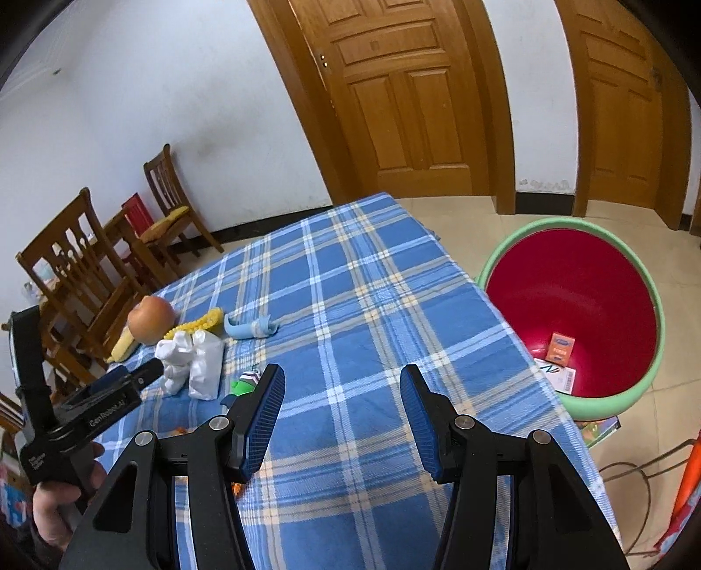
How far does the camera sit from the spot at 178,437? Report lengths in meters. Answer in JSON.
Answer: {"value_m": 0.069}
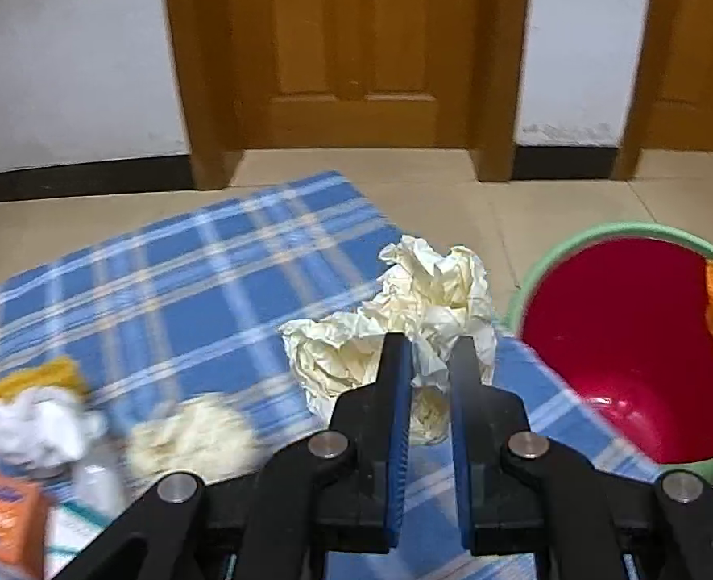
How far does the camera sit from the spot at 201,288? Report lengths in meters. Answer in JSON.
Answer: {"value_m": 0.369}
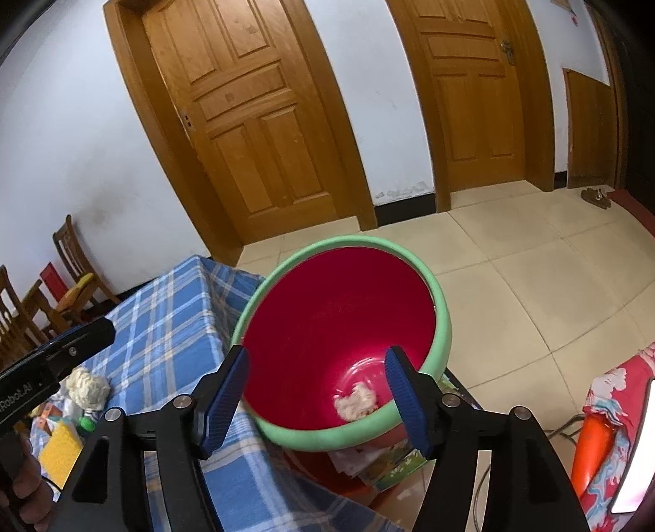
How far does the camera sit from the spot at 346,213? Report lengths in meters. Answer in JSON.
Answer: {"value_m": 1.558}
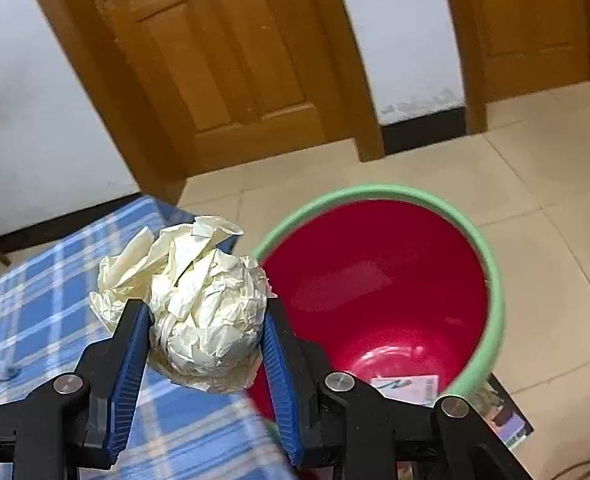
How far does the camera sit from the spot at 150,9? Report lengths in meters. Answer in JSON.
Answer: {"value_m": 1.216}
